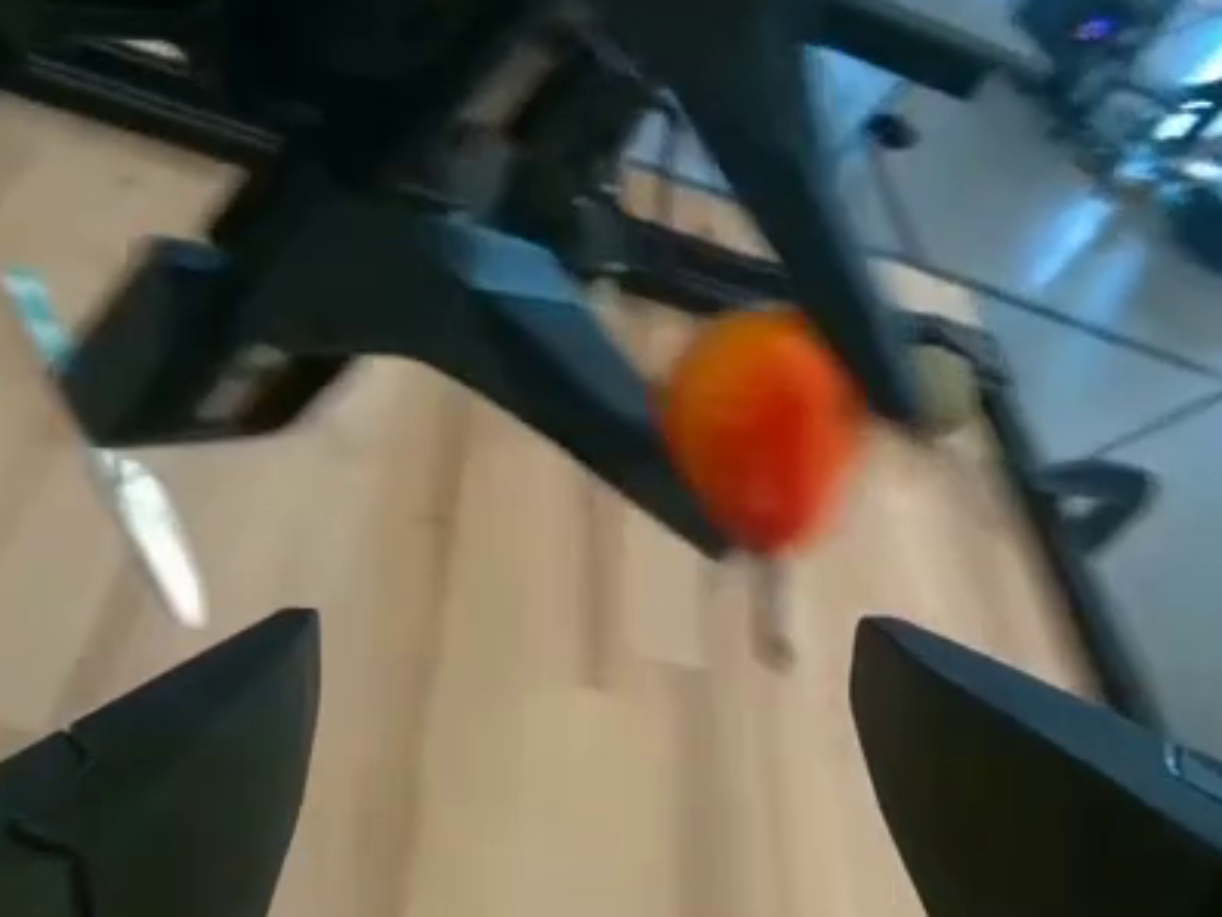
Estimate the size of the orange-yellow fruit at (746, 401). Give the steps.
Real size ~ 3.0 cm
Endpoints: (701, 338), (828, 516)
Size in pixels = sqrt((828 - 701)**2 + (516 - 338)**2) = 219 px
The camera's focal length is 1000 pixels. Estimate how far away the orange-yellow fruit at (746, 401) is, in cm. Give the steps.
Distance from the camera = focal length * real size / size in pixels = 1000 * 3.0 / 219 = 13.7 cm
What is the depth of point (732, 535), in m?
0.141
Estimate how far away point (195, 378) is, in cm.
17.5
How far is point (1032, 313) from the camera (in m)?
3.078
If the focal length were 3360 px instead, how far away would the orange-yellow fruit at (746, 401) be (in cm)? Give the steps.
Distance from the camera = focal length * real size / size in pixels = 3360 * 3.0 / 219 = 46.0 cm
